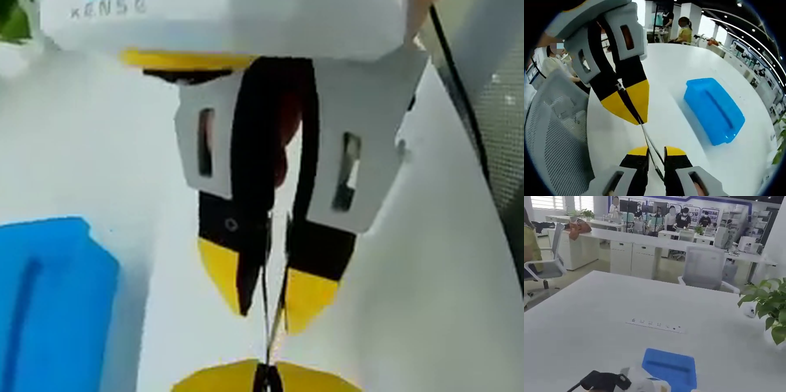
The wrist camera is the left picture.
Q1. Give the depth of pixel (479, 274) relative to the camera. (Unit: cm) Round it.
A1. 19 cm

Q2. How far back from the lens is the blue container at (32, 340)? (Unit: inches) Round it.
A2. 9 in

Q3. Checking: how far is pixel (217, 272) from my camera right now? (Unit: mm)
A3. 160 mm

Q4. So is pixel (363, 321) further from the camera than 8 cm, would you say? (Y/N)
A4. Y

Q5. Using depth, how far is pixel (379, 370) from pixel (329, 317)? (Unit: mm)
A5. 43 mm

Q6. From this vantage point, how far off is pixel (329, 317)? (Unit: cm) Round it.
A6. 20 cm

